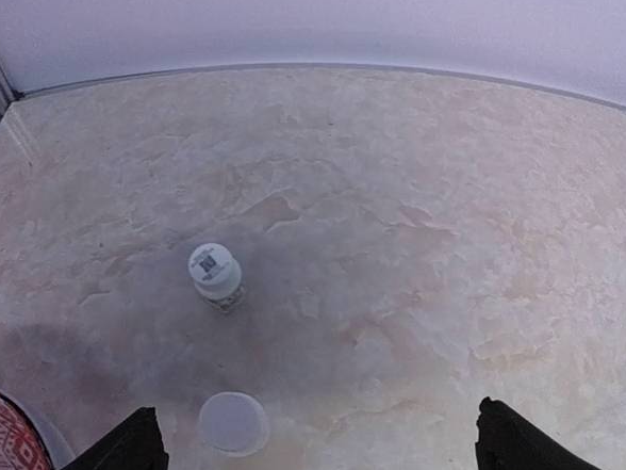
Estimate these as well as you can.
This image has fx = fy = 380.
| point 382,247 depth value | 27.5 cm |
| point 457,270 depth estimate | 26.9 cm |
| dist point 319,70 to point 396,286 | 25.4 cm |
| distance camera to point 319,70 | 38.4 cm |
